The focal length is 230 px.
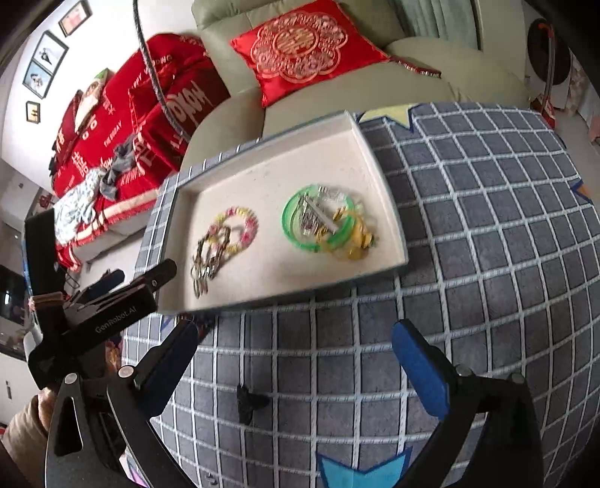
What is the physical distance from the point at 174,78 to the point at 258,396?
132.8cm

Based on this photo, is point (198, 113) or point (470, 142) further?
point (198, 113)

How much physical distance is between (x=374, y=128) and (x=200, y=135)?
1.730 feet

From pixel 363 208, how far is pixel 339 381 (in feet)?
0.54

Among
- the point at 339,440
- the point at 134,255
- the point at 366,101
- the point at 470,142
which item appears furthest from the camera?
the point at 134,255

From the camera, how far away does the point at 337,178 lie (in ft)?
0.81

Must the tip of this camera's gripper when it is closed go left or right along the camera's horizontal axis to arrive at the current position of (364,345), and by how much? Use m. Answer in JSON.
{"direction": "right", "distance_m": 0.059}

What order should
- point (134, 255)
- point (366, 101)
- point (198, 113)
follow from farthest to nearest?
point (134, 255) → point (198, 113) → point (366, 101)

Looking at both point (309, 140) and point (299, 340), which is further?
point (309, 140)

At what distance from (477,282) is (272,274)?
0.653 feet

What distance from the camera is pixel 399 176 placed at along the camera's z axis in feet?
0.72

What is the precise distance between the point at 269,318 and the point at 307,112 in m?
0.49

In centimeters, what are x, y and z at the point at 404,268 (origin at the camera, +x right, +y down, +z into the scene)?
(8.6, 0.9, 16.5)

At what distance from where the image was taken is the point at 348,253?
20.5 centimetres

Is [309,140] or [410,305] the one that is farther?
[309,140]

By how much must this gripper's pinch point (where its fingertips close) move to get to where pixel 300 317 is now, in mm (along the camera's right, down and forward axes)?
(5, 21, 82)

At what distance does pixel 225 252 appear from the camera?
0.27 metres

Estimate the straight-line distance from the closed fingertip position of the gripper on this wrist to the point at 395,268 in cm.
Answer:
8.6

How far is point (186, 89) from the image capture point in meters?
0.76

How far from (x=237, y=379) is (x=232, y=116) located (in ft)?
2.17

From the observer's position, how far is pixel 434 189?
0.20m

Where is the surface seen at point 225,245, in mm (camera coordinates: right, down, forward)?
(-80, -12, 261)

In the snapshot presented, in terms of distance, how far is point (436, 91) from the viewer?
1.082 ft

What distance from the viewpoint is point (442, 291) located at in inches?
6.49

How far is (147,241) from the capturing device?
1.258 ft

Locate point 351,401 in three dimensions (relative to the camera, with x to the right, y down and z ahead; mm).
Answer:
(49, 123, 163)

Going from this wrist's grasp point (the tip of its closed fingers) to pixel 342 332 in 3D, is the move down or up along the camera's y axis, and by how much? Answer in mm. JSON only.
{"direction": "down", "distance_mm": 30}
